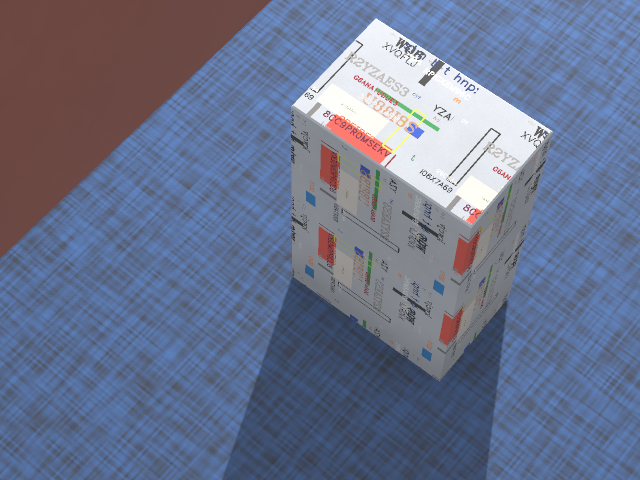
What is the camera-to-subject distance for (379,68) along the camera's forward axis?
0.677m

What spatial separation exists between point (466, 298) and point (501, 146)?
0.089 meters

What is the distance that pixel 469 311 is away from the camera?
74.0 centimetres

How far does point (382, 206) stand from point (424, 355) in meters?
0.119

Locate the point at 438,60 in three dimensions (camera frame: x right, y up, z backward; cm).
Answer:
(5.2, 7.9, -67.9)

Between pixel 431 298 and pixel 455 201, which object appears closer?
pixel 455 201

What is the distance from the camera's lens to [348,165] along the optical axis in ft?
2.205

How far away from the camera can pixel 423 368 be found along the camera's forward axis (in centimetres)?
78.3

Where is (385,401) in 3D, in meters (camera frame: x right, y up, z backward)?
(0.033, -0.081, -0.777)

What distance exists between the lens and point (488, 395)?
77.9 centimetres

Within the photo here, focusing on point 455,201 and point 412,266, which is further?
point 412,266

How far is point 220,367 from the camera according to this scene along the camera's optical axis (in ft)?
2.574

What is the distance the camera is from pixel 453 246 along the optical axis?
2.174ft

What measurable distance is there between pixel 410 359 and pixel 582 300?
0.098 meters

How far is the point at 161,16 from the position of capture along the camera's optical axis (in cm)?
108.1

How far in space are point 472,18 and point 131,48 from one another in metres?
0.285

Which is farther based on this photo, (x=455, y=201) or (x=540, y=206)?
(x=540, y=206)
